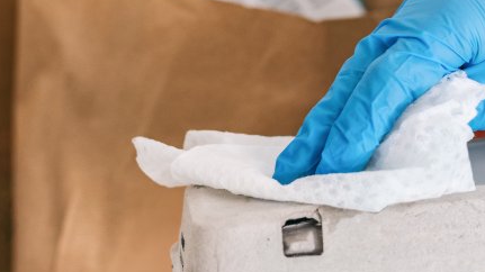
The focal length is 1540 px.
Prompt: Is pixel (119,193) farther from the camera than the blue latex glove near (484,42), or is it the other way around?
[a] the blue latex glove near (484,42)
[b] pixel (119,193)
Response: b

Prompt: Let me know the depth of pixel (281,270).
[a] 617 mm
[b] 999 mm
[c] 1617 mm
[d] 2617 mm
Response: a

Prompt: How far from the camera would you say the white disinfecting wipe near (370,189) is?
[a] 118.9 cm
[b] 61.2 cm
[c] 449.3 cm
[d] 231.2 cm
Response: b

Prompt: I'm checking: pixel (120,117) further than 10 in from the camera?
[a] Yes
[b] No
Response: a

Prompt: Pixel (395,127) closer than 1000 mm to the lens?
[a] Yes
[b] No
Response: a

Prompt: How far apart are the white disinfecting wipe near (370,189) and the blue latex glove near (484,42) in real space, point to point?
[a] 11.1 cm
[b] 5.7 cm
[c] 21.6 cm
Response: a

